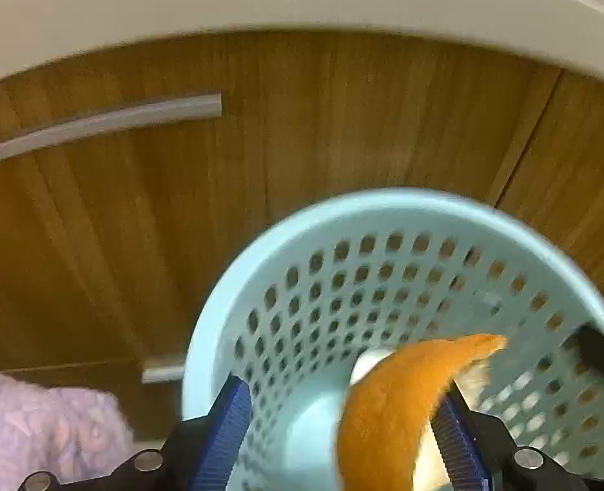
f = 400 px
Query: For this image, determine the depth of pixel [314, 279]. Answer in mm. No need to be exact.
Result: 266 mm
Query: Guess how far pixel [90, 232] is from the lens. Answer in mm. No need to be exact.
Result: 255 mm
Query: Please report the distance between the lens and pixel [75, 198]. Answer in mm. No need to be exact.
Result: 229 mm
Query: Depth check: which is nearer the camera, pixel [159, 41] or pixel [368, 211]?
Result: pixel [159, 41]
